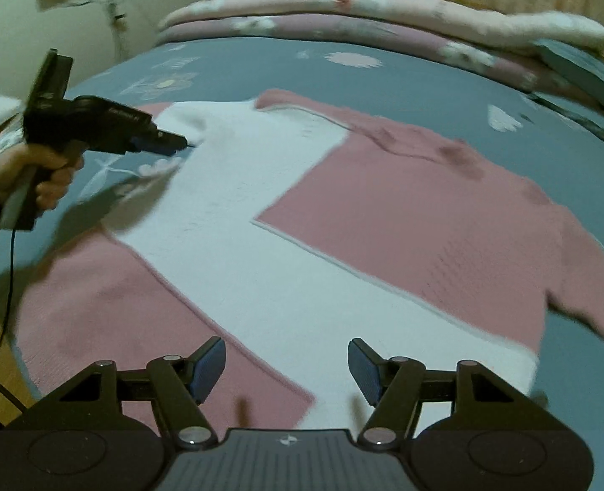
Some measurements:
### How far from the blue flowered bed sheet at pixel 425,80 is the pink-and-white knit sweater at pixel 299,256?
594 mm.

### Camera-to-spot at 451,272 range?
243 mm.

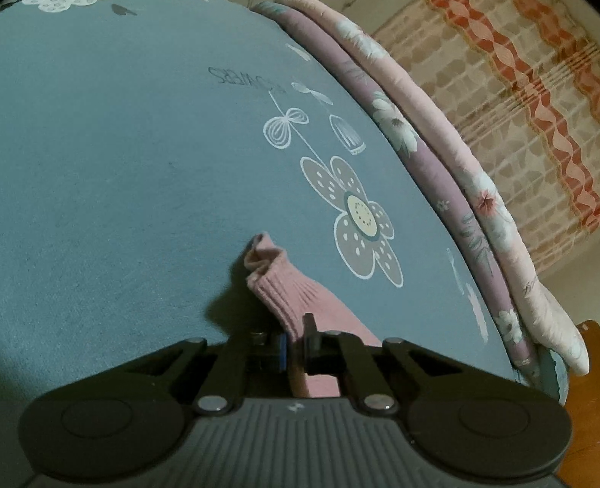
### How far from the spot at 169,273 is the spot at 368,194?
293 mm.

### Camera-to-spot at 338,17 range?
730 mm.

